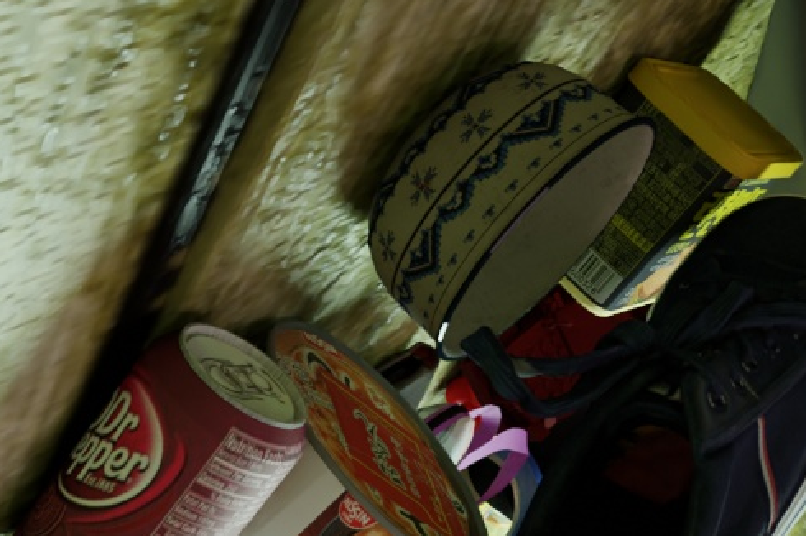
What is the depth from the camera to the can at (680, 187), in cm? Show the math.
Opposite edges: (739, 94), (562, 287)
Real size across the line of sight ~ 12.9 cm
Apparent size = sqrt((739 - 562)**2 + (287 - 94)**2) = 262 px
Focal length ~ 1510 px
Depth = focal length * real size / apparent size = 1510 * 12.9 / 262 = 74.3 cm
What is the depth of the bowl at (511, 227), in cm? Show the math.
Opposite edges: (590, 81), (402, 308)
Real size across the line of sight ~ 11.1 cm
Apparent size = sqrt((590 - 402)**2 + (308 - 81)**2) = 295 px
Depth = focal length * real size / apparent size = 1510 * 11.1 / 295 = 56.8 cm
